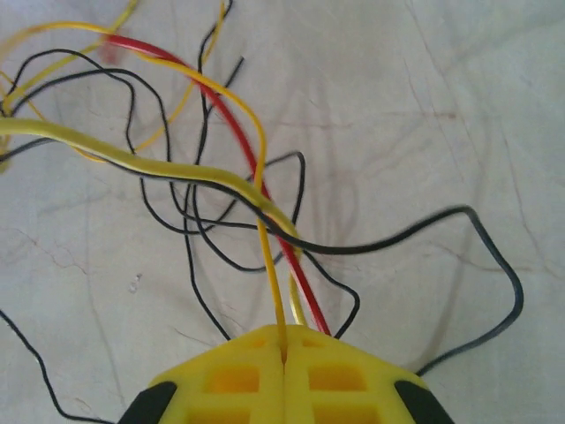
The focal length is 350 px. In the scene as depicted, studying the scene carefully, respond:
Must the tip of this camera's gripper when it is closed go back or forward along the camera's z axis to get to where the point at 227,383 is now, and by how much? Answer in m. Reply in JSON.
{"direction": "back", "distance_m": 0.020}

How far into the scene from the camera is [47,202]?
212 mm

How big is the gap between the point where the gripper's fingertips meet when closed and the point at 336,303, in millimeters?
42

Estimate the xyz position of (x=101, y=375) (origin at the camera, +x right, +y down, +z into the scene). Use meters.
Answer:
(-0.091, 0.084, 0.177)

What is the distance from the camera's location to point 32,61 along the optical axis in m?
0.237

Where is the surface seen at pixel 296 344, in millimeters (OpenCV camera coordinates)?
(4, 30, 79)

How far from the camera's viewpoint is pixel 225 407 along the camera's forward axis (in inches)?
2.32

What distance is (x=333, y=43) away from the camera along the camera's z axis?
0.463 ft

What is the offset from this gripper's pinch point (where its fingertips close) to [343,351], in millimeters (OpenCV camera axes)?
(13, -5, -17)

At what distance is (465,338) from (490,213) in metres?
0.041

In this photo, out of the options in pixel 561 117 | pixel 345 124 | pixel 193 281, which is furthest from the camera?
pixel 193 281

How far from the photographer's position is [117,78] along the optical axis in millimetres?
196

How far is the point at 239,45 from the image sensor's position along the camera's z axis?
162 millimetres

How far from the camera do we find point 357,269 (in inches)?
5.01

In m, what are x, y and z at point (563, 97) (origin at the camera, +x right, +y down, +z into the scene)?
(0.088, -0.036, 0.106)

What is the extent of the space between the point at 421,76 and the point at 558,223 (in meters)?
0.065

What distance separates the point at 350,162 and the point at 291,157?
0.025m

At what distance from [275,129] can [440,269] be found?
8.5cm

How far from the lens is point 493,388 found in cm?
10.6

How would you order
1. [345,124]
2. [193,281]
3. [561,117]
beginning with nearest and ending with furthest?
[561,117] → [345,124] → [193,281]

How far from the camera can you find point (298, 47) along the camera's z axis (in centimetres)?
14.8

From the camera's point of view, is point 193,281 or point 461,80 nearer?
point 461,80

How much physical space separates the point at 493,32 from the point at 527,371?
109 millimetres

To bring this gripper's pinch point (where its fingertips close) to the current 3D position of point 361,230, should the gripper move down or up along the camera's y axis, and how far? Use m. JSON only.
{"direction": "up", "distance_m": 0.029}

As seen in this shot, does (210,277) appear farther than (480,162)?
Yes

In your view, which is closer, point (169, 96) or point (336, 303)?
point (336, 303)
